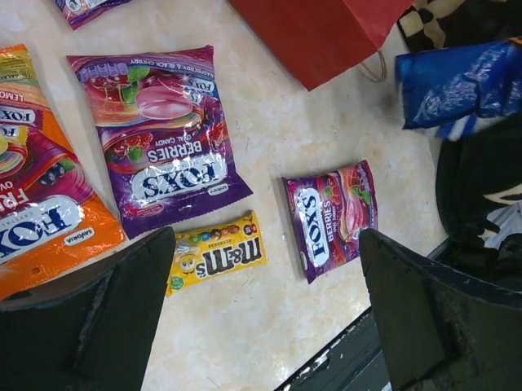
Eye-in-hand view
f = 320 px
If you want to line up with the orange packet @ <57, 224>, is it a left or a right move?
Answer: left
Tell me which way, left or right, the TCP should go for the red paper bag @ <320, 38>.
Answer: right
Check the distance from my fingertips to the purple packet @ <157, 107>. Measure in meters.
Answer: approx. 0.206 meters
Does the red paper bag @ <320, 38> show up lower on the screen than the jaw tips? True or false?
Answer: false
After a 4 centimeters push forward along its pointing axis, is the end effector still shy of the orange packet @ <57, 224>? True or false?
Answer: true
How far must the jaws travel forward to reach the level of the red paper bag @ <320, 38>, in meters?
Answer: approx. 0.256 meters
